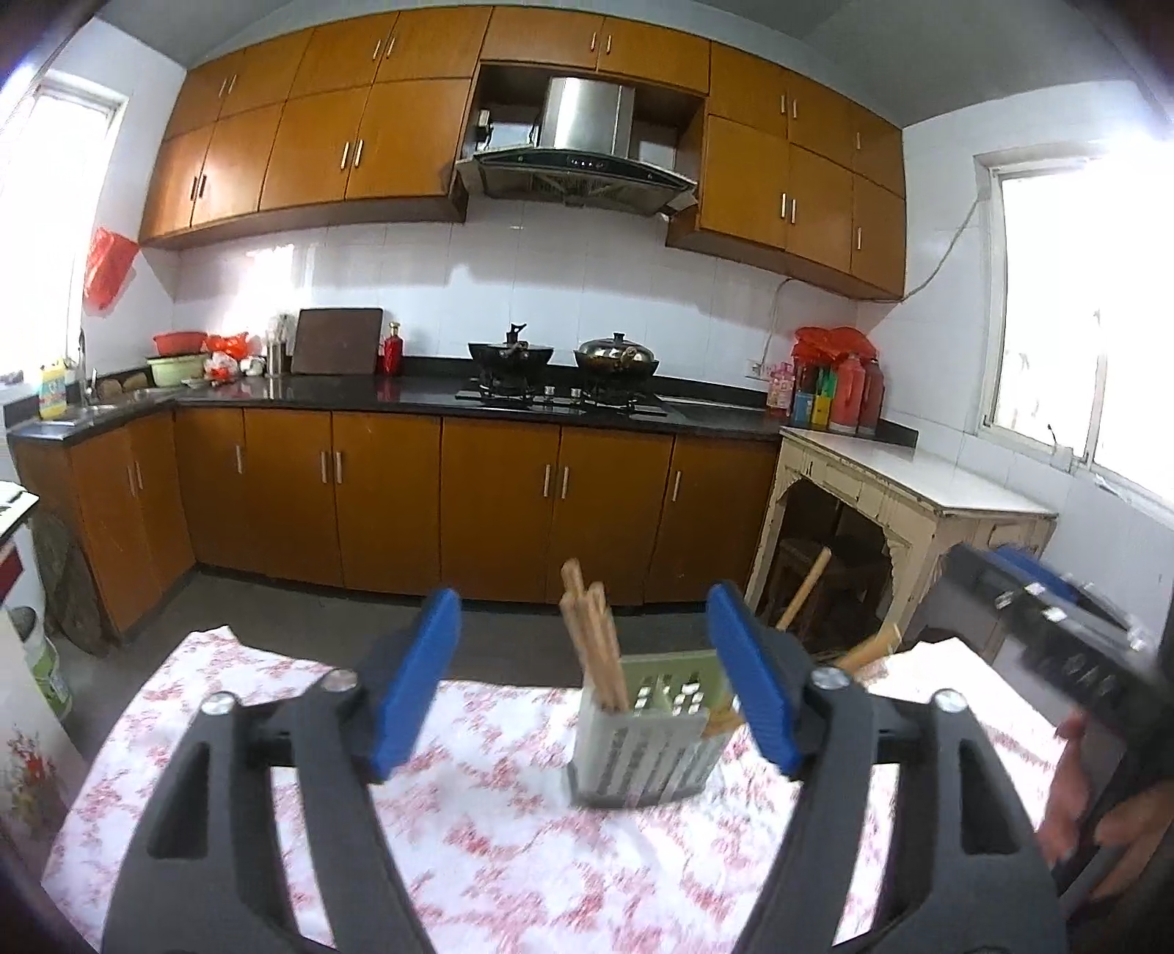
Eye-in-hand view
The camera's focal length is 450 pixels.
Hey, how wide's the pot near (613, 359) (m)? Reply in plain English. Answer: I'd put it at 0.16 metres.
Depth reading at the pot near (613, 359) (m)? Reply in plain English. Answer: 1.56 metres or so.
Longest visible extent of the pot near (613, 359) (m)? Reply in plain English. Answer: My estimate is 0.27 metres.
